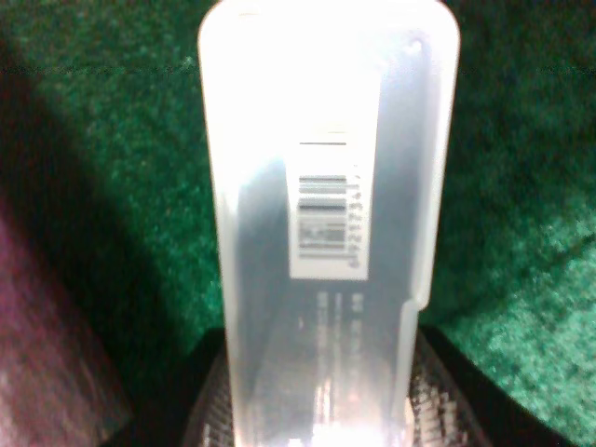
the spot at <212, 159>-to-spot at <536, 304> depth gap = 2.8 cm.
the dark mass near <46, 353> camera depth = 14.6 cm.
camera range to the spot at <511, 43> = 13.9 cm.
